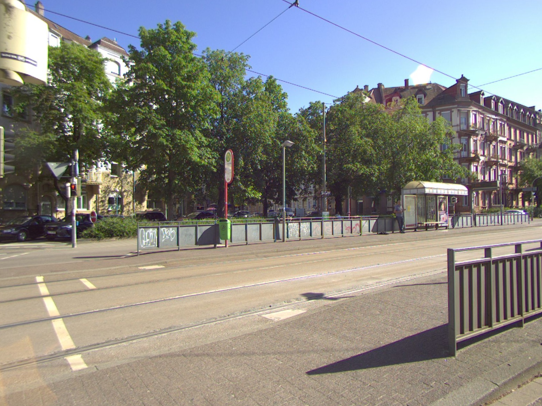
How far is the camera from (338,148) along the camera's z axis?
1323 inches

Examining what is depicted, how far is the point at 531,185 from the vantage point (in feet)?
189

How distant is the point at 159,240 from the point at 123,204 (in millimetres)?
28461

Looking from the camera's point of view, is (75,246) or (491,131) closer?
(75,246)

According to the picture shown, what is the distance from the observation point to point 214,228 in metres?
12.5

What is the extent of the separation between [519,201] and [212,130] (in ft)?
206

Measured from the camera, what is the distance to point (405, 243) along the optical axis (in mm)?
14041

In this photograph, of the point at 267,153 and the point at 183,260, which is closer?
the point at 183,260

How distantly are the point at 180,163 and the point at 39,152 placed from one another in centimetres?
1058

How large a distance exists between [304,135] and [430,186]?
970cm

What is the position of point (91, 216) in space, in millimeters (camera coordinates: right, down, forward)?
(-9587, 700, 17668)

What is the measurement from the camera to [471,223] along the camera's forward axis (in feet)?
82.4

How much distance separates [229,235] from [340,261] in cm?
497

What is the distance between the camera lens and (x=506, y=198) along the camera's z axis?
59520 mm

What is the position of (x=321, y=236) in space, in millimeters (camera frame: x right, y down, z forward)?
(2257, 1439, 15647)

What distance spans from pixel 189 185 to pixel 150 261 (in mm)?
17812

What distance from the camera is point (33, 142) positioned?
898 inches

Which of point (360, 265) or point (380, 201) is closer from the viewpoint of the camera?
point (360, 265)

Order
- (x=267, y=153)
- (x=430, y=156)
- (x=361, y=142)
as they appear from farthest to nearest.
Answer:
1. (x=430, y=156)
2. (x=361, y=142)
3. (x=267, y=153)

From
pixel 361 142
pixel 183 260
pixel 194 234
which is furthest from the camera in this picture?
pixel 361 142

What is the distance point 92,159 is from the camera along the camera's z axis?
29.5m

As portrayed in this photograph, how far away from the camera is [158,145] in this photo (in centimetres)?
2018

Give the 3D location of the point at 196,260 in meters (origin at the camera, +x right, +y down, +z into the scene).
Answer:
(-2.13, 1.57, 9.67)
